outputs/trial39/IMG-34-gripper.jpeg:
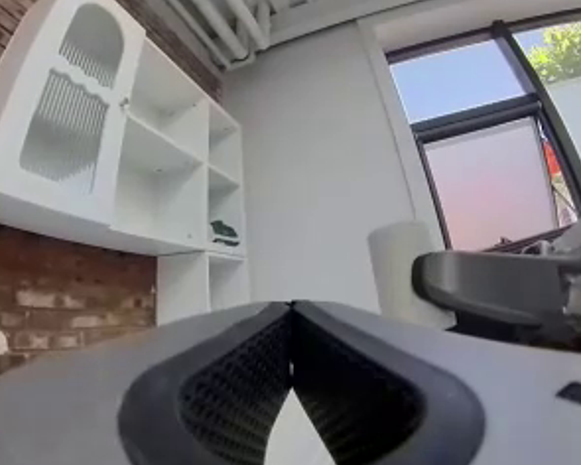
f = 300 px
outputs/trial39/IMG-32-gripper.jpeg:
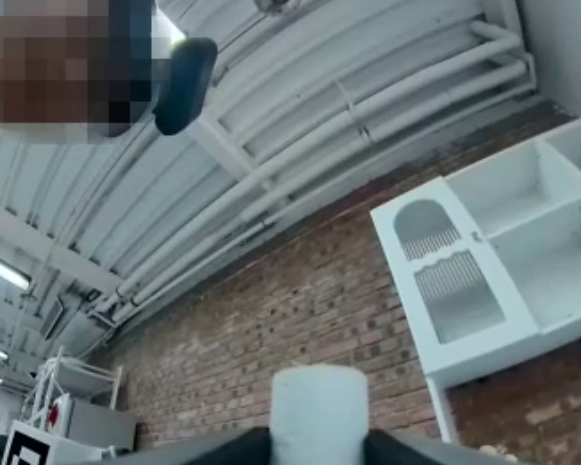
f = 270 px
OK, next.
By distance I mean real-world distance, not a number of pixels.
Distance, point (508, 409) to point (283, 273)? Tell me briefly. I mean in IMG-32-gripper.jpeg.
Roughly 4.5 feet.

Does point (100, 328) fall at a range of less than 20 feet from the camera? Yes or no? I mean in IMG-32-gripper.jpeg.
yes

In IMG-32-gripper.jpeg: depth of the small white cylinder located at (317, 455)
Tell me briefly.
About 0.3 feet from the camera.

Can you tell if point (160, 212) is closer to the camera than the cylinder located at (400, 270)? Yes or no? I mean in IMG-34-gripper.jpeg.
no

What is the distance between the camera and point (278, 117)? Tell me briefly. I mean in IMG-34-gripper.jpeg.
About 5.8 feet from the camera.

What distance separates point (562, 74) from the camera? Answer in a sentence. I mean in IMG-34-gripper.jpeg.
Its depth is about 4.8 feet.

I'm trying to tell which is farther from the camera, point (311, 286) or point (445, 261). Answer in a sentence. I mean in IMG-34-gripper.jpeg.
That's point (311, 286).

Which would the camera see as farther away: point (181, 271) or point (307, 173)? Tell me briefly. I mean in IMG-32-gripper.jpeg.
Point (181, 271), I'd say.

